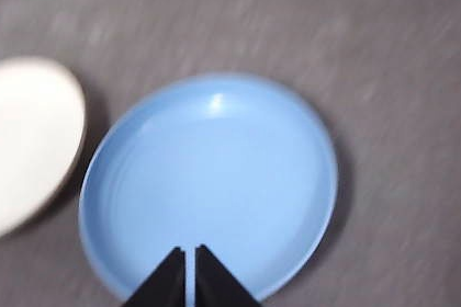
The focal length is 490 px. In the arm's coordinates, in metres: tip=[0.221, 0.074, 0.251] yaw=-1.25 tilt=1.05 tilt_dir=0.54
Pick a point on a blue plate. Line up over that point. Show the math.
Blue plate: at (221, 162)
Where the gripper would land: below the picture
Error right in the picture ~ -0.052 m
Error up in the picture ~ 0.179 m
Picture right, in the arm's axes = (cos(yaw), sin(yaw)) = (cos(-1.25), sin(-1.25)) = (0.315, -0.949)
Picture up, in the arm's axes = (-sin(yaw), cos(yaw)) = (0.949, 0.315)
Move = error right * picture right + error up * picture up = -0.052 * (0.315, -0.949) + 0.179 * (0.949, 0.315) = (0.153, 0.106) m
New position = tip + move = (0.221, 0.074) + (0.153, 0.106) = (0.374, 0.180) m
Distance to move = sqrt(0.153**2 + 0.106**2) = 0.186 m
Lined up before moving (within 0.02 m)? 0.186 >= 0.02, so no
